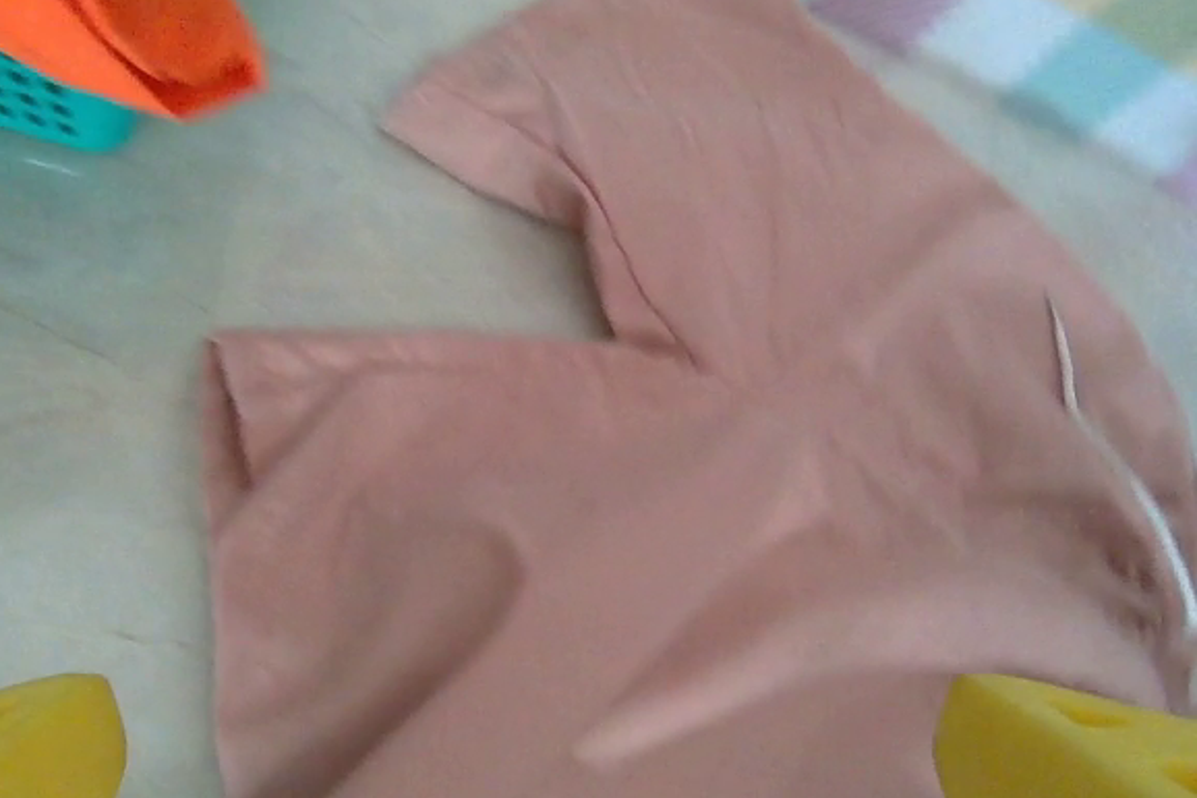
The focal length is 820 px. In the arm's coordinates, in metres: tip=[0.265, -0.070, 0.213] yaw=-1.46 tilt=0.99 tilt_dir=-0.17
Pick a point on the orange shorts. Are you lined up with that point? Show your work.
Orange shorts: at (100, 3)
Spot straight below the gripper: (280, 788)
Offset right in the picture ≈ -0.080 m
Offset up in the picture ≈ 0.157 m
Picture right, in the arm's axes = (cos(yaw), sin(yaw)) = (cos(-1.46), sin(-1.46)) = (0.111, -0.994)
Picture up, in the arm's axes = (-sin(yaw), cos(yaw)) = (0.994, 0.111)
Move = offset right × picture right + offset up × picture up = -0.080 × (0.111, -0.994) + 0.157 × (0.994, 0.111) = (0.147, 0.097) m
Goal = tip + move = (0.265, -0.070) + (0.147, 0.097) = (0.412, 0.027) m
Distance to move = √(0.147² + 0.097²) = 0.176 m
Lined up (within 0.02 m)? 0.176 ≥ 0.02, so no
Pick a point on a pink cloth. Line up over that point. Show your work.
Pink cloth: at (698, 448)
Spot straight below the gripper: (280, 788)
Offset right in the picture ≈ 0.168 m
Offset up in the picture ≈ 0.143 m
Picture right, in the arm's axes = (cos(yaw), sin(yaw)) = (cos(-1.46), sin(-1.46)) = (0.111, -0.994)
Picture up, in the arm's axes = (-sin(yaw), cos(yaw)) = (0.994, 0.111)
Move = offset right × picture right + offset up × picture up = 0.168 × (0.111, -0.994) + 0.143 × (0.994, 0.111) = (0.161, -0.151) m
Goal = tip + move = (0.265, -0.070) + (0.161, -0.151) = (0.426, -0.221) m
Distance to move = √(0.161² + (-0.151)²) = 0.221 m
Lined up to begin with (within 0.02 m)? 0.221 ≥ 0.02, so no
